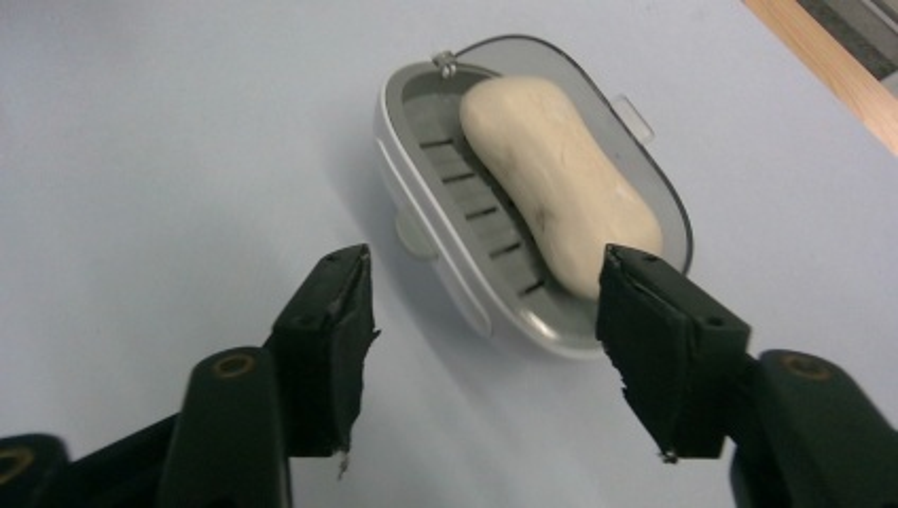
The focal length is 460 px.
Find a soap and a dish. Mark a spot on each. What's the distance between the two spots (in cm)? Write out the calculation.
Soap: pixel (555, 180), depth: about 16.5 cm
Dish: pixel (392, 159), depth: about 16.3 cm
Difference across the image: about 5.9 cm
Depth difference = 16.5 - 16.3 = 0.2 cm
Straight-line distance = sqrt(difference across the image^2 + depth difference^2) = sqrt(5.9^2 + 0.2^2) = 5.9 cm
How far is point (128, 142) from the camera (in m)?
0.209
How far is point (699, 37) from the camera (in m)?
0.258
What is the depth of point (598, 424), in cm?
18.9
